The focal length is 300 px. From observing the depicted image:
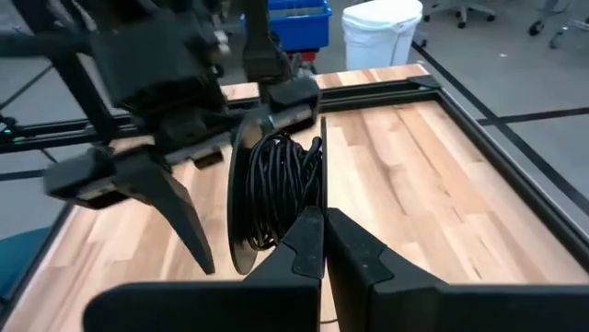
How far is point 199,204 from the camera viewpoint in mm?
490

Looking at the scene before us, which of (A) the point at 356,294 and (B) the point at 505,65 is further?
(B) the point at 505,65

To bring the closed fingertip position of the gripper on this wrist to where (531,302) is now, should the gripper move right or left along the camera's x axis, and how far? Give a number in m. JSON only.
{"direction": "right", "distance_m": 0.018}

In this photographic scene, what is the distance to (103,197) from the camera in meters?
0.197

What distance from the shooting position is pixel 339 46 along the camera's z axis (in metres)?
2.721

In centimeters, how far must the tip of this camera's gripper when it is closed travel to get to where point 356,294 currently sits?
4.3

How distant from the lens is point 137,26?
0.143 meters

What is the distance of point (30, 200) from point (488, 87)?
300.9 centimetres

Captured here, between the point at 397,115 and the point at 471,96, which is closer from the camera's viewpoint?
the point at 397,115

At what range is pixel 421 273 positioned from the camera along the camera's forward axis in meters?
0.062

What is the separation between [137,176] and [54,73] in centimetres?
356.8

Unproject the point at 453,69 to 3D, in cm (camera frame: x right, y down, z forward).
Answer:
(126.2, -78.5, 237.4)

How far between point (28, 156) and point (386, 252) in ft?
8.320

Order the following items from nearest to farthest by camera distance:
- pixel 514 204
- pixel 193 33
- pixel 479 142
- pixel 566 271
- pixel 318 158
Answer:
1. pixel 318 158
2. pixel 193 33
3. pixel 566 271
4. pixel 514 204
5. pixel 479 142

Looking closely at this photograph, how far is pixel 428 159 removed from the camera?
1.732ft

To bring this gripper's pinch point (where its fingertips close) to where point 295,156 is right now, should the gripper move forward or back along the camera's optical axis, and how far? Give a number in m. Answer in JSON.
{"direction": "forward", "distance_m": 0.022}

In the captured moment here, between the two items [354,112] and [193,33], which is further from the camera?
[354,112]

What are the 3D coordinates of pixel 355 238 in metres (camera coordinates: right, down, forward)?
(0.016, 0.019, 0.078)

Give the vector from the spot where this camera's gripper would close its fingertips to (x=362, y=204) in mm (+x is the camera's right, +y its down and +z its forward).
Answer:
(93, 38, 355)

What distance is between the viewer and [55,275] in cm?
41.2

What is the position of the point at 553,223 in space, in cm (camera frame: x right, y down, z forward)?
(35.2, 7.6, 40.3)

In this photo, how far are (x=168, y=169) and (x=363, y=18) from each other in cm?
164.1

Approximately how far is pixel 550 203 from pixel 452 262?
0.178 metres

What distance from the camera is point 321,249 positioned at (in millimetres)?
73

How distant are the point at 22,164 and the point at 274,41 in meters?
2.099

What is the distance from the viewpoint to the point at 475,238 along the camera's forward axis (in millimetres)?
405

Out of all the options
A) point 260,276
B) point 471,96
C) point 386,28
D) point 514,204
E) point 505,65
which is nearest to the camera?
point 260,276
